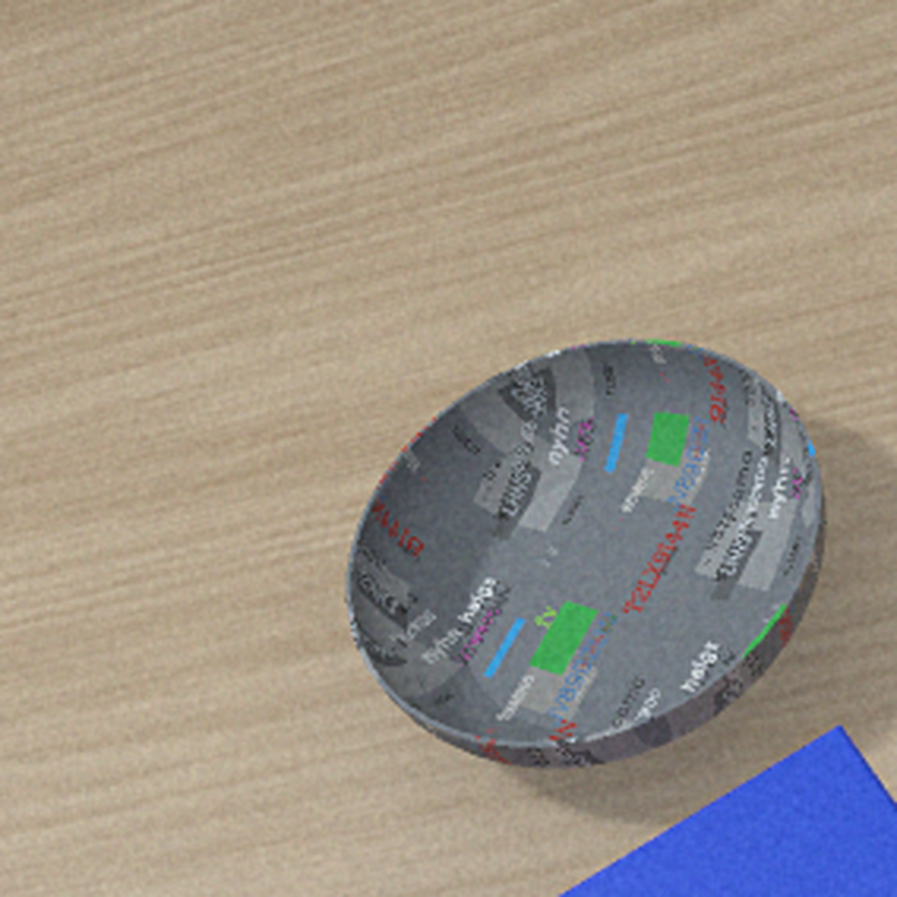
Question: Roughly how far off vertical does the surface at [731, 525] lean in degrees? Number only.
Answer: 89

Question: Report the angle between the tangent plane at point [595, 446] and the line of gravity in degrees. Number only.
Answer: 56

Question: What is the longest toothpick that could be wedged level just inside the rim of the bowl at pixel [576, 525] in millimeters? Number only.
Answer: 101

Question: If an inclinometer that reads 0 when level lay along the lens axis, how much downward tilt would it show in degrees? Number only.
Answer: 45

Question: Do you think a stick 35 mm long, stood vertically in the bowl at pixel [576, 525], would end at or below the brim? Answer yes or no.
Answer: no

